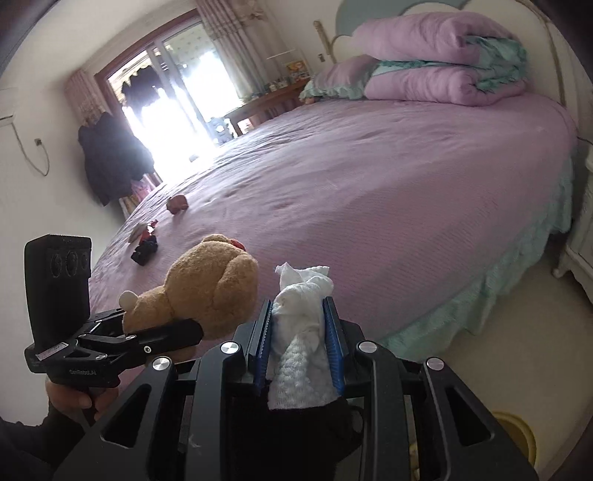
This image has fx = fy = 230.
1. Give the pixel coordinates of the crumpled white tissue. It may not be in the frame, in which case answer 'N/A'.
(302, 333)
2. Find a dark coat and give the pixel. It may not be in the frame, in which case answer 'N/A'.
(111, 155)
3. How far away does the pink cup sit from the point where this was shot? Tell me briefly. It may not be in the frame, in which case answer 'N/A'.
N/A
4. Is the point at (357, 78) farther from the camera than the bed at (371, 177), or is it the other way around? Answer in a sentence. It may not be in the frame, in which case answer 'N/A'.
Checking the point at (357, 78) against the bed at (371, 177), the farther from the camera turns out to be the point at (357, 78).
